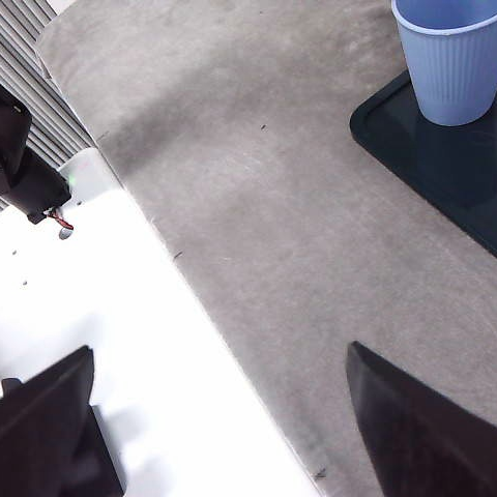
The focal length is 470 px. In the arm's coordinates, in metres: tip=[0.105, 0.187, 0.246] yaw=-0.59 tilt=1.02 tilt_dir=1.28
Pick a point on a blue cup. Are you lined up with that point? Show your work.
Blue cup: at (457, 41)
Spot straight below the gripper: (369, 474)
Error right in the picture ≈ 0.110 m
Error up in the picture ≈ 0.230 m
Picture right, in the arm's axes = (cos(yaw), sin(yaw)) = (cos(-0.59), sin(-0.59)) = (0.831, -0.556)
Picture up, in the arm's axes = (-sin(yaw), cos(yaw)) = (0.556, 0.831)
Move = error right * picture right + error up * picture up = 0.110 * (0.831, -0.556) + 0.230 * (0.556, 0.831) = (0.219, 0.130) m
New position = tip + move = (0.105, 0.187) + (0.219, 0.130) = (0.324, 0.317) m
Distance to move = sqrt(0.219^2 + 0.130^2) = 0.255 m
Lined up (within 0.02 m)? 0.255 >= 0.02, so no
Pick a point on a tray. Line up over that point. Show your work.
Tray: at (475, 170)
Spot straight below the gripper: (369, 474)
Error right in the picture ≈ 0.114 m
Error up in the picture ≈ 0.204 m
Picture right, in the arm's axes = (cos(yaw), sin(yaw)) = (cos(-0.59), sin(-0.59)) = (0.831, -0.556)
Picture up, in the arm's axes = (-sin(yaw), cos(yaw)) = (0.556, 0.831)
Move = error right * picture right + error up * picture up = 0.114 * (0.831, -0.556) + 0.204 * (0.556, 0.831) = (0.208, 0.106) m
New position = tip + move = (0.105, 0.187) + (0.208, 0.106) = (0.313, 0.293) m
Distance to move = sqrt(0.208^2 + 0.106^2) = 0.233 m
Lined up before moving (within 0.02 m)? 0.233 >= 0.02, so no
